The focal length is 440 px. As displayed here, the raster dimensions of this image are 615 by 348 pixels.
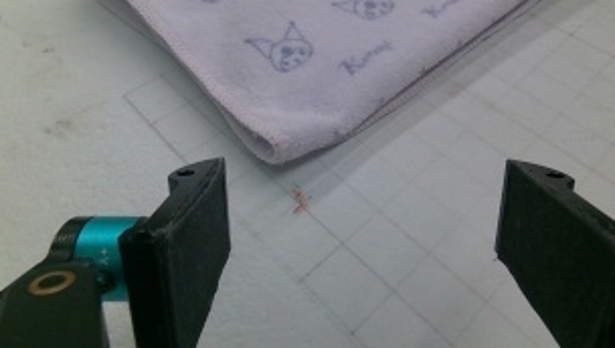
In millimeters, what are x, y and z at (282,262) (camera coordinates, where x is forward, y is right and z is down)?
(148, -8, 30)

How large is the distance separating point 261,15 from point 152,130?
0.079m

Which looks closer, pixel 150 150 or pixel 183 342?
pixel 183 342

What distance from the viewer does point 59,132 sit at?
0.599ft

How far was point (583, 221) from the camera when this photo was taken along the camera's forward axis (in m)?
0.072

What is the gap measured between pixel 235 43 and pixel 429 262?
5.10 inches

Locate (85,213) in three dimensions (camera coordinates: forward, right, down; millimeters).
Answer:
(159, -79, 14)

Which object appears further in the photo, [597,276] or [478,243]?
[478,243]

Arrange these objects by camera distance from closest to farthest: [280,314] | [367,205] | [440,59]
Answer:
[280,314]
[367,205]
[440,59]

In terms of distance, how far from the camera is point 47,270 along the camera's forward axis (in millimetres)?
68

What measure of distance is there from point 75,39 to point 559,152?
23.3 centimetres

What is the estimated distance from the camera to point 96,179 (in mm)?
169

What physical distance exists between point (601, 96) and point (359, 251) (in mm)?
147

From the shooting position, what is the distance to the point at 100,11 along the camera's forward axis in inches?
9.24

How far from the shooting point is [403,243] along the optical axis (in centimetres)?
15.3

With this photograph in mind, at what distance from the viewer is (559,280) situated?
0.257 ft

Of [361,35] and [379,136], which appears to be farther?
[361,35]

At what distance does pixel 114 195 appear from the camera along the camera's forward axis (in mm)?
164

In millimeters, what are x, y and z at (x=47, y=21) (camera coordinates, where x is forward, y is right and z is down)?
(229, -135, -80)

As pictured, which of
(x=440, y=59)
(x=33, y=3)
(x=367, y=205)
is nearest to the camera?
(x=367, y=205)

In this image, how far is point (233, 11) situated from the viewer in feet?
0.708

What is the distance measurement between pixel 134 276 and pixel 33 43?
0.654 feet

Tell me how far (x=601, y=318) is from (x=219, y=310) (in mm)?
104
